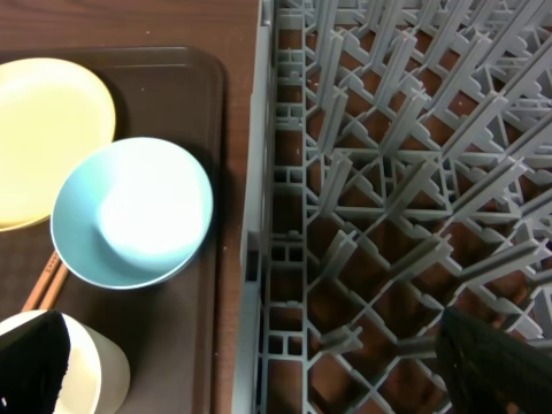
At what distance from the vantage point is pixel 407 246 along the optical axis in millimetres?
304

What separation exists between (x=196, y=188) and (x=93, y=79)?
0.531ft

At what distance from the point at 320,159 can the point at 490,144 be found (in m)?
0.147

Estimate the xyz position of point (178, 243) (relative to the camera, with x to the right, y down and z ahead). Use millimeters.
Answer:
(-78, 29, 295)

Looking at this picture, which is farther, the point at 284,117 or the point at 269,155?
the point at 284,117

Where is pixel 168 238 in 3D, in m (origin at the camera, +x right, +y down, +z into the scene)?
(-0.087, 0.026, 0.297)

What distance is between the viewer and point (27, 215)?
0.302 meters

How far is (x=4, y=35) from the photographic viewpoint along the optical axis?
391mm

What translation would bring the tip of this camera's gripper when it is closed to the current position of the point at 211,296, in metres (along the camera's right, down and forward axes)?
(-0.042, 0.034, 0.190)

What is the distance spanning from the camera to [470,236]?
1.016 feet

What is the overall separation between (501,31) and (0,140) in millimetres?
468

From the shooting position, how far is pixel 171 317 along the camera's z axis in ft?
0.908

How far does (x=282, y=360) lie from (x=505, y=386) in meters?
0.205

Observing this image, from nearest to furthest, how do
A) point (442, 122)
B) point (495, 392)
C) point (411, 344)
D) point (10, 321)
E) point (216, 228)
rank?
point (495, 392), point (10, 321), point (411, 344), point (216, 228), point (442, 122)

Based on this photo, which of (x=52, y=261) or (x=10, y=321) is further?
(x=52, y=261)

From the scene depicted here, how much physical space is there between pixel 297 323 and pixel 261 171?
12.0cm

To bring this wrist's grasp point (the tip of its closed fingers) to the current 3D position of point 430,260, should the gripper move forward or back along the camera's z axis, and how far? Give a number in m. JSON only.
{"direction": "forward", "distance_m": 0.138}

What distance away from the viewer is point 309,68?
0.365 m

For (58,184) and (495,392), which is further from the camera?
(58,184)

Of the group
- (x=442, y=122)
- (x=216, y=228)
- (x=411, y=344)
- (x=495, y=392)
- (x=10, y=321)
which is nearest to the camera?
(x=495, y=392)

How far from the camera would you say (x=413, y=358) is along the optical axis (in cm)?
26.8

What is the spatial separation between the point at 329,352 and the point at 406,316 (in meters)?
0.065

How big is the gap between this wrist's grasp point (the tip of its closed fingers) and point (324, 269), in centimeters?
17.8

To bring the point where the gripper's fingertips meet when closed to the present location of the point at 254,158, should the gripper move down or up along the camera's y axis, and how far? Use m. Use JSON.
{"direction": "up", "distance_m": 0.063}

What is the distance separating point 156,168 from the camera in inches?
11.63

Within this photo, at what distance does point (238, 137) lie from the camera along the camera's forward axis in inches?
13.65

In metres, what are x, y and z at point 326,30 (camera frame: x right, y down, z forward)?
(0.046, -0.166, 0.354)
